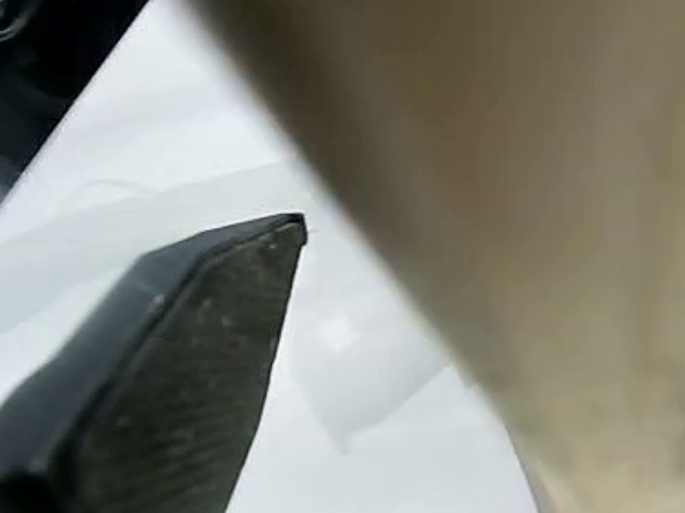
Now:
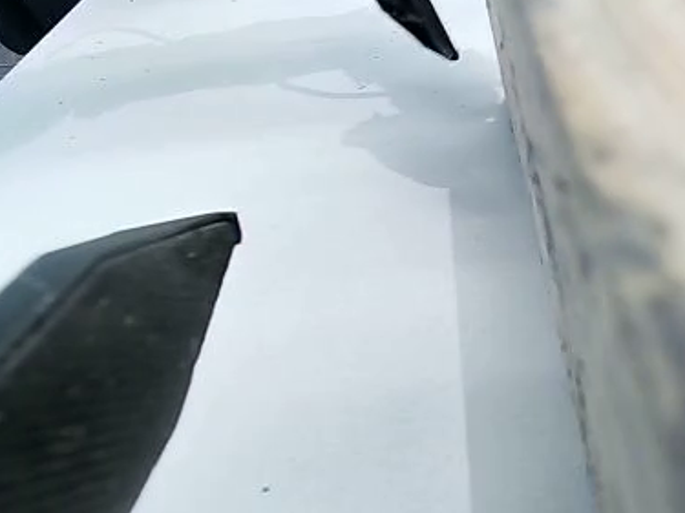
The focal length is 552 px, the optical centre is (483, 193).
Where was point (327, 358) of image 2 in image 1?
[307, 510]
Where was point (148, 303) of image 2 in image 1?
on the gripper
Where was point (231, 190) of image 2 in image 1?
hidden
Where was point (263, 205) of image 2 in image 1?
hidden
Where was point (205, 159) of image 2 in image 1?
hidden
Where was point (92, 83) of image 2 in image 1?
[75, 244]
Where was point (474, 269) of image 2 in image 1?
[425, 411]
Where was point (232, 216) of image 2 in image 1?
on the gripper
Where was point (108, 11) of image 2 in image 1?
[83, 164]
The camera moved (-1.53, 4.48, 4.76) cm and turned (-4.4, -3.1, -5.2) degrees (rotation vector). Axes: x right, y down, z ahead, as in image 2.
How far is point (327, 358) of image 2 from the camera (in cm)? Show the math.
In image 1: (307, 510)
Lens distortion: small
With the camera's turn undone = (307, 510) rotated by (4.4, 3.1, 5.2) degrees = (321, 437)
Disparity in y = 437 − 358 = 79 px
Pixels from centre = 437 − 193 = 244 px
Depth = (focal length × move down − pixels from centre × move ahead) ÷ disparity = (552 × 4.48 − 244 × 4.76) ÷ 79 = (2472.96 − 1161.44) ÷ 79 = 1311.52 ÷ 79 = 16.6 cm
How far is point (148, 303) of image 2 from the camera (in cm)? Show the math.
In image 1: it moves with the camera, so can't triangulate
Estimated depth ≈ 7.1 cm
